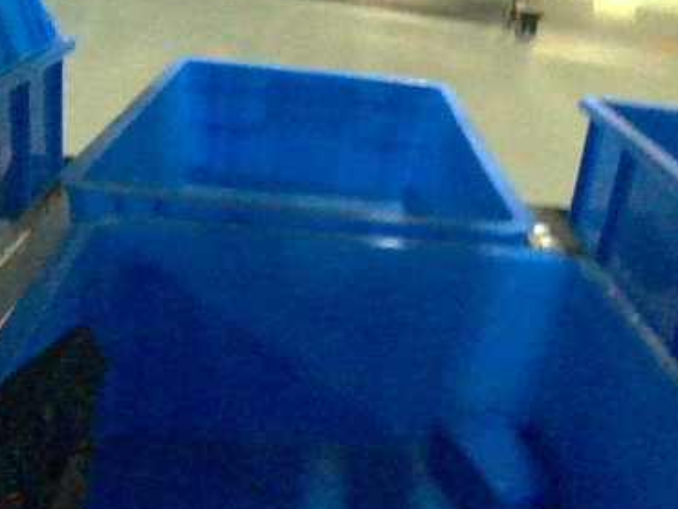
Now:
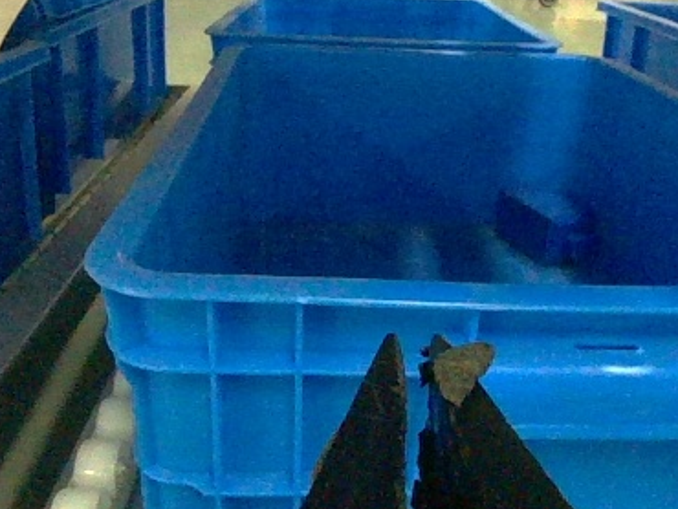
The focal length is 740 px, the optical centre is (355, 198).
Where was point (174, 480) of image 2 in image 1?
out of view
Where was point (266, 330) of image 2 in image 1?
out of view
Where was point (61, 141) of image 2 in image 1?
out of view
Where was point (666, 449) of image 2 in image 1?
out of view
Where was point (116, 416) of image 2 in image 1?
out of view
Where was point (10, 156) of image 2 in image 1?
out of view
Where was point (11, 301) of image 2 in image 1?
out of view
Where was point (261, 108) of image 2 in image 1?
[121, 302]
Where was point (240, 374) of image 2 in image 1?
out of view
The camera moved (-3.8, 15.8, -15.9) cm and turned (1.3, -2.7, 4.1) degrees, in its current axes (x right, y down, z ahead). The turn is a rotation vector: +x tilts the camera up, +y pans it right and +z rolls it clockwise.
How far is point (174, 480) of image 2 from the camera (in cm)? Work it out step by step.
Match in image 1: out of view, so can't triangulate
Estimated depth ~ 24.2 cm
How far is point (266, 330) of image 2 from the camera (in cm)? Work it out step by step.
Match in image 1: out of view, so can't triangulate
Estimated depth ~ 22.2 cm
